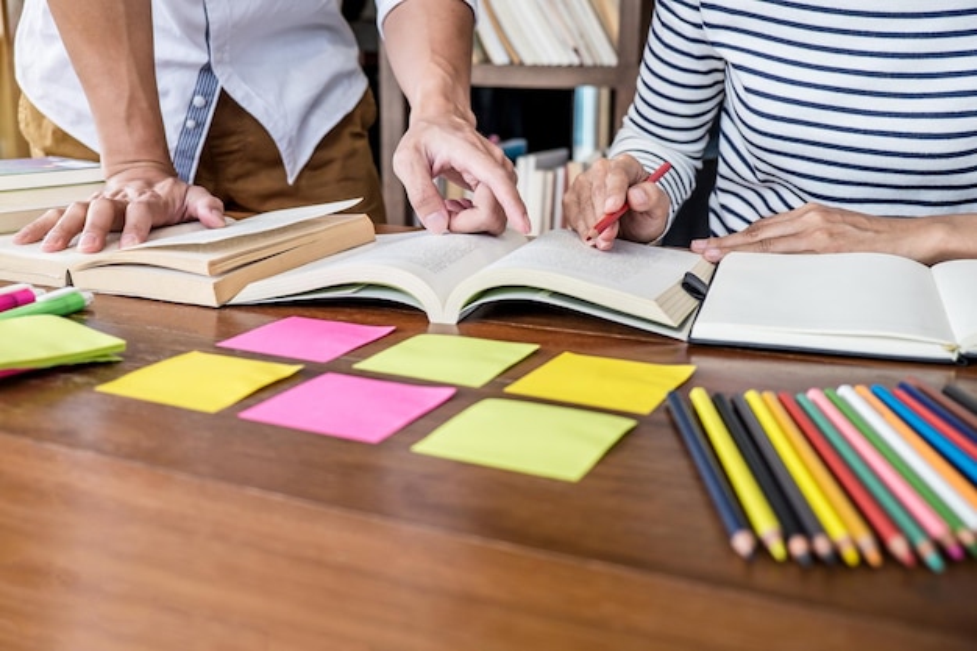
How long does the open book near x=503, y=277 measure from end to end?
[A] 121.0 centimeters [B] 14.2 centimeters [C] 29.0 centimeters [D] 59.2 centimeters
C
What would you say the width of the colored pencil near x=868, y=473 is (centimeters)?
0.8 centimeters.
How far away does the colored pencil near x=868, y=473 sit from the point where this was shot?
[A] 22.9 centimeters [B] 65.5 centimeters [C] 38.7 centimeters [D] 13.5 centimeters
B
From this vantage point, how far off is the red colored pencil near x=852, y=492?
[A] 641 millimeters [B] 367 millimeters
A
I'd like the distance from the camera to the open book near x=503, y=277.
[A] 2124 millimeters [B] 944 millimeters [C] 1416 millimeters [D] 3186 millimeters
B
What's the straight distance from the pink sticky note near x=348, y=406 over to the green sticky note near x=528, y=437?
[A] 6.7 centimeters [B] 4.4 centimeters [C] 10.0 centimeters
C
